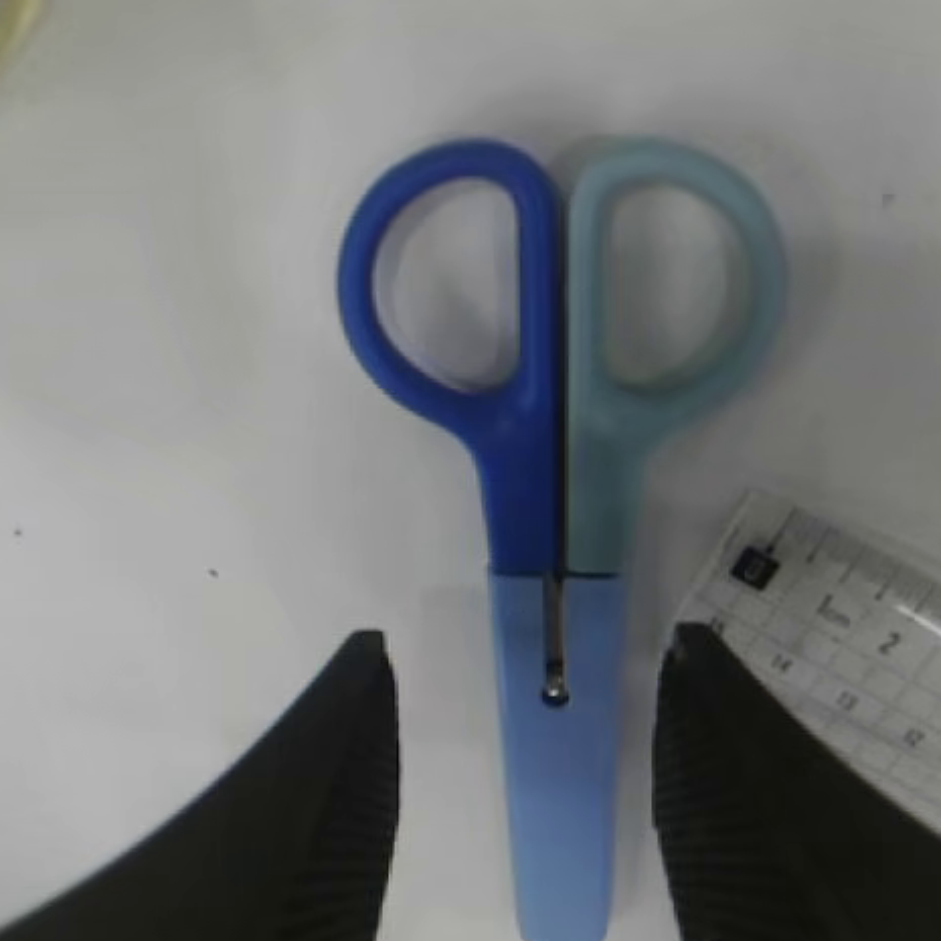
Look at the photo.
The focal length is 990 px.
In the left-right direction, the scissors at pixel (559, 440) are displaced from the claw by 5 millimetres right.
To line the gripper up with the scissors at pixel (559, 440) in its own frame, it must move 21 millimetres up.
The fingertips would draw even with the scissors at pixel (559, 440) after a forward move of 17 millimetres.
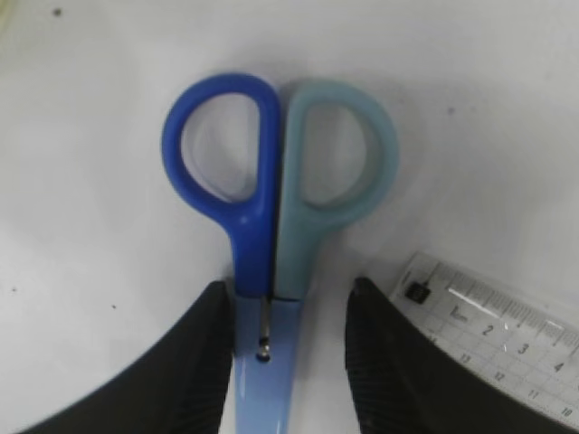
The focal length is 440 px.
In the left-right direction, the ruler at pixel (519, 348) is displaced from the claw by 61 millimetres right.
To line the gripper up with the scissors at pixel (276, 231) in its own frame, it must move 21 millimetres up.
